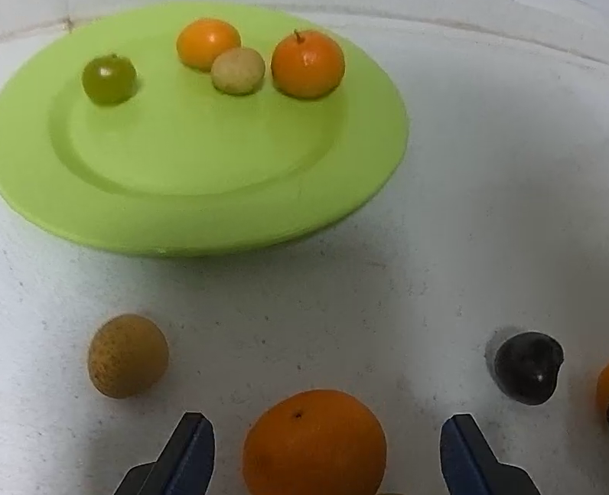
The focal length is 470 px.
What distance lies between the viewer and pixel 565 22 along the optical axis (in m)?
0.410

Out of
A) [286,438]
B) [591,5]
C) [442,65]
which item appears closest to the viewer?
[286,438]

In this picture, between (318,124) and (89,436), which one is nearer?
(89,436)

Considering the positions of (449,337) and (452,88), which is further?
(452,88)

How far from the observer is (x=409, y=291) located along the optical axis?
0.192 meters

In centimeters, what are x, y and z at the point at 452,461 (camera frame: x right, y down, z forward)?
(3.5, 5.0, 9.8)

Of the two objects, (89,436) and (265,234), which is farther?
(265,234)

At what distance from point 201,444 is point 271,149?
0.510ft

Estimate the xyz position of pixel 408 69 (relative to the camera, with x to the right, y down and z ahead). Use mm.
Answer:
(73, -130, 316)

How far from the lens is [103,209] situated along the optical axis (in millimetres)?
176

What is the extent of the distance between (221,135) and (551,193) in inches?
7.60

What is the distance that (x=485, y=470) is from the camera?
0.082 meters

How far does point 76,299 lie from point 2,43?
0.256 metres

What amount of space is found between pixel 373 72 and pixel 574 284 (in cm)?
16.4

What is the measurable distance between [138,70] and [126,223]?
12.9 cm

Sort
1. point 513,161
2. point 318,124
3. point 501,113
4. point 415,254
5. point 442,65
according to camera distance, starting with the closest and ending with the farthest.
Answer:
point 415,254, point 318,124, point 513,161, point 501,113, point 442,65

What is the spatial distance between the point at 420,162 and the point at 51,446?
0.716 ft

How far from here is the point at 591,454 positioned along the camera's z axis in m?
0.155

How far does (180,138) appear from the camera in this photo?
0.222 meters

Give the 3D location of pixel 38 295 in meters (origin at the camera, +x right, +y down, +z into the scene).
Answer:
(-0.104, 0.016, 0.162)

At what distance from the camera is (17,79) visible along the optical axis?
216mm

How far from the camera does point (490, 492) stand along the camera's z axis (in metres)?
0.075

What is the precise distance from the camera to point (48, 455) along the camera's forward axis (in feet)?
0.415
